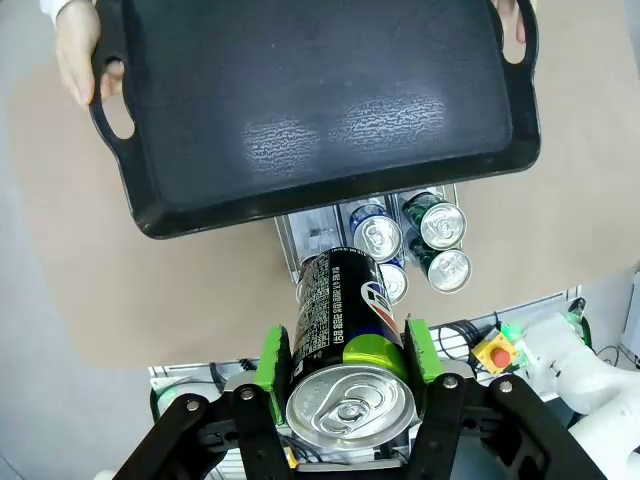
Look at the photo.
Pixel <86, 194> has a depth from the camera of 51.3 cm.
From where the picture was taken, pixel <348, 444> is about 12.5 cm away.
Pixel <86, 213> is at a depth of 52.3 cm.
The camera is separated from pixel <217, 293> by 55.4 cm.
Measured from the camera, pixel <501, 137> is 30.6 cm away.
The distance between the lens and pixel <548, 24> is 41.9 cm.
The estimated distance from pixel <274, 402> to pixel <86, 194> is 56.4 cm.
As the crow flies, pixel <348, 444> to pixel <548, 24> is 63.0 cm.
